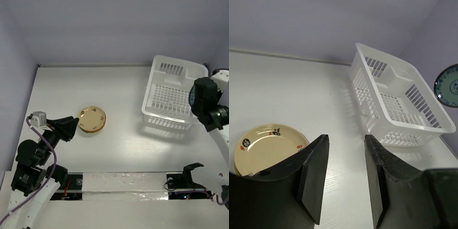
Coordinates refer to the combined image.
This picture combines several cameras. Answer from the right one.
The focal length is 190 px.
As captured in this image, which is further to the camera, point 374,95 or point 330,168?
point 374,95

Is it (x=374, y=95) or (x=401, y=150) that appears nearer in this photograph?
(x=374, y=95)

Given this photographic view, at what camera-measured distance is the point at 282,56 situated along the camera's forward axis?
72.1 centimetres

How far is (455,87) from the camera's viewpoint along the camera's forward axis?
22.40 inches

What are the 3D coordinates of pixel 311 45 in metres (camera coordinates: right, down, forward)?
(-0.130, -0.277, 0.766)

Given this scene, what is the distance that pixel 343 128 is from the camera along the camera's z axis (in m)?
0.587

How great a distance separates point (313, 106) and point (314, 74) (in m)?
0.176

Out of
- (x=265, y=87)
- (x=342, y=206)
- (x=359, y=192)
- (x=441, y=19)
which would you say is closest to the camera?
(x=342, y=206)

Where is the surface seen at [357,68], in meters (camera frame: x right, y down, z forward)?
(0.050, -0.168, 0.685)

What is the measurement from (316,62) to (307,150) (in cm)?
72.8

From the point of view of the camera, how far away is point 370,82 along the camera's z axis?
59.0 centimetres

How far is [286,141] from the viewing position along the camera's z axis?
443mm

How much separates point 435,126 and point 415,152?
0.142m

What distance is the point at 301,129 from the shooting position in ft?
1.703

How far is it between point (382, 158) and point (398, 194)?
0.044m

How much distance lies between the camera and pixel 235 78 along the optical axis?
0.545 m

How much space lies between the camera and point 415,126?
20.00 inches
